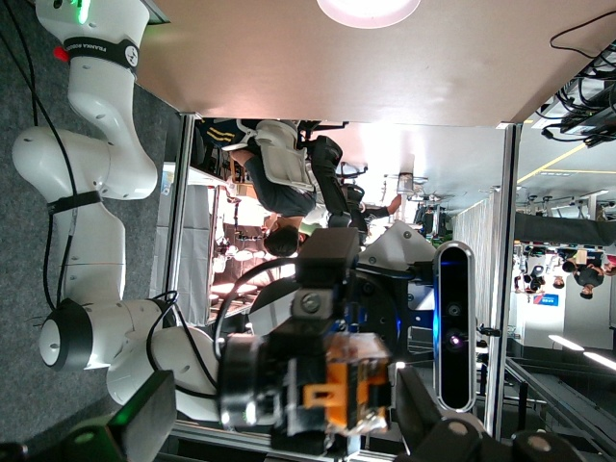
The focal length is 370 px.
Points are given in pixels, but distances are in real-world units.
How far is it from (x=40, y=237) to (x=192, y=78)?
1.976 feet

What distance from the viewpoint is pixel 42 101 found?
866 millimetres

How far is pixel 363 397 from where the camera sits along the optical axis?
18.5 cm

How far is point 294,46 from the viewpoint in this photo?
894mm

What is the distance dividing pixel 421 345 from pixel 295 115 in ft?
3.985

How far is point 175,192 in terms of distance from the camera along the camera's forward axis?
1431 millimetres

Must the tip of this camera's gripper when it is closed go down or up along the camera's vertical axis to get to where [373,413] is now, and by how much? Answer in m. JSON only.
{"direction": "down", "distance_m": 0.027}

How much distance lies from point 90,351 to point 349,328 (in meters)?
0.421

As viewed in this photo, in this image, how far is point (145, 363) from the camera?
0.535m

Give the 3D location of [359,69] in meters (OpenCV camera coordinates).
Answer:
(0.128, -0.439, 0.986)

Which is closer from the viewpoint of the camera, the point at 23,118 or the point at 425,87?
the point at 23,118

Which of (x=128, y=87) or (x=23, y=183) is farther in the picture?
(x=23, y=183)

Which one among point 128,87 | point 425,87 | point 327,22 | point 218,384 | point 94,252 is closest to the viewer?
point 218,384

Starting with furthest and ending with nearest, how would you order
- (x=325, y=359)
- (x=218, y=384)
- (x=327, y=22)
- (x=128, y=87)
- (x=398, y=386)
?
(x=327, y=22) > (x=128, y=87) > (x=218, y=384) > (x=325, y=359) > (x=398, y=386)

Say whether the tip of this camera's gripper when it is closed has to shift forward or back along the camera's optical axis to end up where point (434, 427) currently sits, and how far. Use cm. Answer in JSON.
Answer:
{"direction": "back", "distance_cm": 5.7}

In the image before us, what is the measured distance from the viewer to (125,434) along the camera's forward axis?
0.113 meters

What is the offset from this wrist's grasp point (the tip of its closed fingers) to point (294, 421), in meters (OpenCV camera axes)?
(0.002, 0.031, 0.022)

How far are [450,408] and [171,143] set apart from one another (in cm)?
147.7

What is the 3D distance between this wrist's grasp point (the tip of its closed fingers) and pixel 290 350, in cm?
2.9

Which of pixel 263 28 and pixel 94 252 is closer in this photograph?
pixel 94 252

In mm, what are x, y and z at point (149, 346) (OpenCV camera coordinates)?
(-231, 160, 531)

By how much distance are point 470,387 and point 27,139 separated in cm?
66.6

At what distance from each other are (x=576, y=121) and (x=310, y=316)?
128.5cm

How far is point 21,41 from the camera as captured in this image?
800 mm

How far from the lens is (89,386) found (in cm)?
111.6

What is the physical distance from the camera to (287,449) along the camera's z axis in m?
0.192

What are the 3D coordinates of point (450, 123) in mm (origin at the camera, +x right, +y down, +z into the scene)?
(501, -400, 1331)
